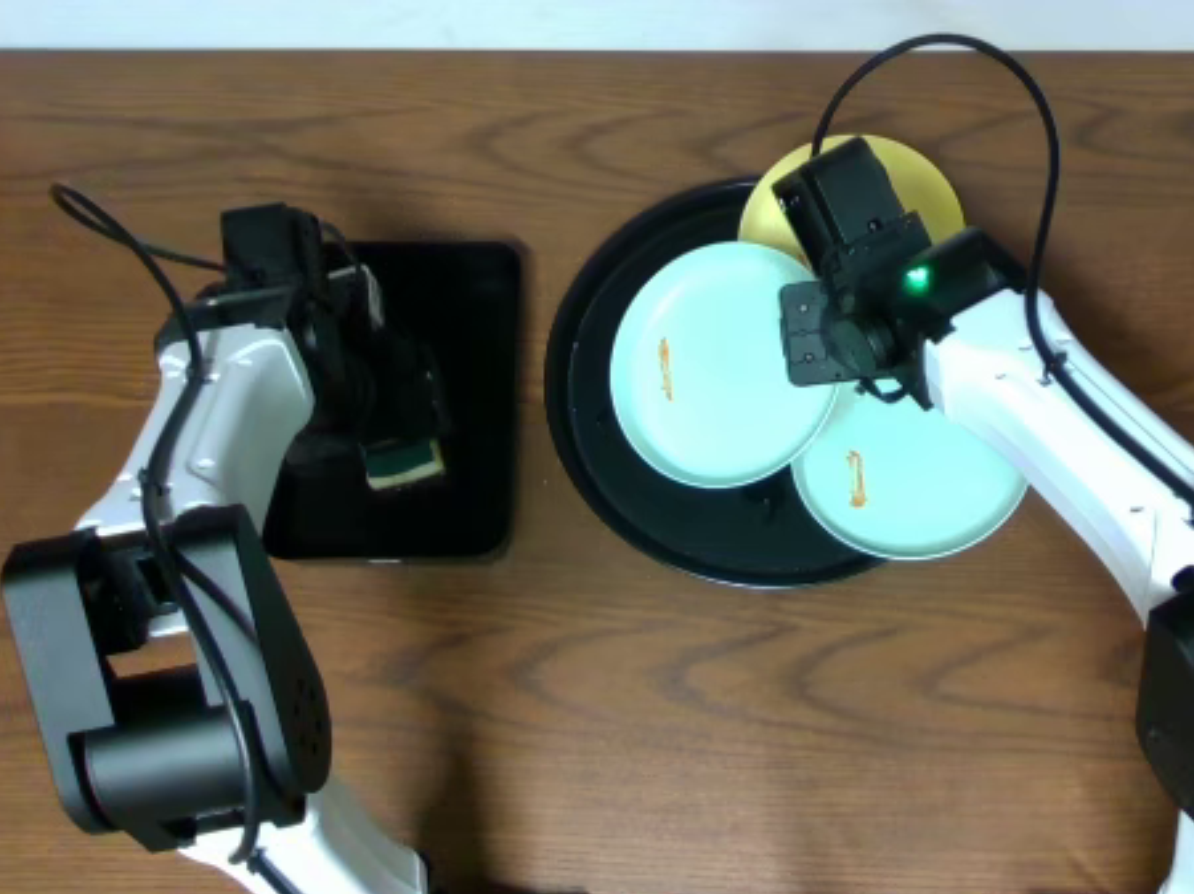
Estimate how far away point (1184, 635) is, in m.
0.453
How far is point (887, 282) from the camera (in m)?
0.605
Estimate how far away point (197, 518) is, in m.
0.476
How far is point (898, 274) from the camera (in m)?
0.608
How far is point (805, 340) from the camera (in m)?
0.775
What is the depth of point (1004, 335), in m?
0.567
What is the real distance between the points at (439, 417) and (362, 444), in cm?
5.4
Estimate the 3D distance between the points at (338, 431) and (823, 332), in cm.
32.2
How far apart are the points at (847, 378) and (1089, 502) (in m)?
0.280
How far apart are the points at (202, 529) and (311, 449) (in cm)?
36.6
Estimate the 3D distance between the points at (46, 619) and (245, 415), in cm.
13.7
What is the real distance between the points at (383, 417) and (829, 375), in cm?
30.2
